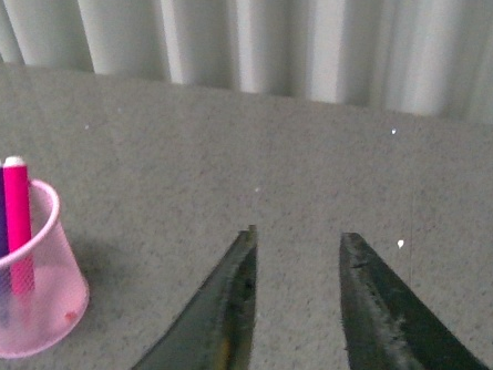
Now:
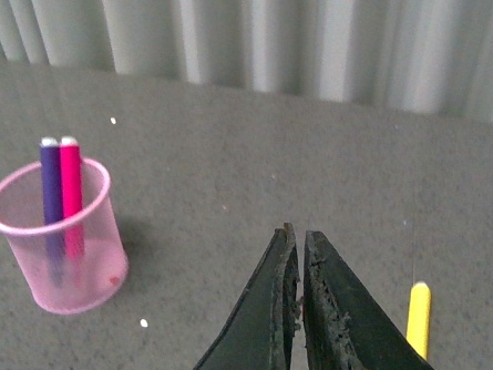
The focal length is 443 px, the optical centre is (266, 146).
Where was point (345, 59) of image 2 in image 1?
[337, 57]
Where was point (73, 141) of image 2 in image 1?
[19, 160]
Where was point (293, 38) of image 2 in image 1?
[281, 35]
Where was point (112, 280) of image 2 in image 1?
[68, 316]
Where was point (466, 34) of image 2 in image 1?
[470, 30]
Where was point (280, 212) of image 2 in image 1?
[263, 232]
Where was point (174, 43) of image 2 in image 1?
[156, 41]
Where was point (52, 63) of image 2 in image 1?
[27, 63]
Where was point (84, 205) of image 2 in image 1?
[33, 233]
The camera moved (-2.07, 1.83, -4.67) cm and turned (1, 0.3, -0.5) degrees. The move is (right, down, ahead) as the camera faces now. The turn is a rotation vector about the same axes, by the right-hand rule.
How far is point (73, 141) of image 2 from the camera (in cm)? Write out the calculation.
Same point in image 1: (19, 160)
Lens distortion: small
Without the rotation = (19, 160) rotated by (-1, -0.3, 0.5) degrees = (16, 166)
Shift in x = 16 - 73 = -57 px
Pixels from centre = 16 - 266 = -250 px
Depth = (focal length · move right - pixels from centre · move ahead) / shift = (443 · (-2.07) - (-250) · (-4.67)) / (-57) = (-917.01 - 1167.5) / (-57) = -2084.51 / (-57) = 36.6 cm
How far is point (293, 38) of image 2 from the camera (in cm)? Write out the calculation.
Same point in image 1: (281, 35)
Lens distortion: small
Without the rotation = (281, 35) rotated by (-1, -0.3, 0.5) degrees = (280, 43)
Shift in x = 280 - 293 = -13 px
Pixels from centre = 280 - 266 = 14 px
Depth = (focal length · move right - pixels from centre · move ahead) / shift = (443 · (-2.07) - 14 · (-4.67)) / (-13) = (-917.01 - (-65.38)) / (-13) = -851.63 / (-13) = 65.5 cm
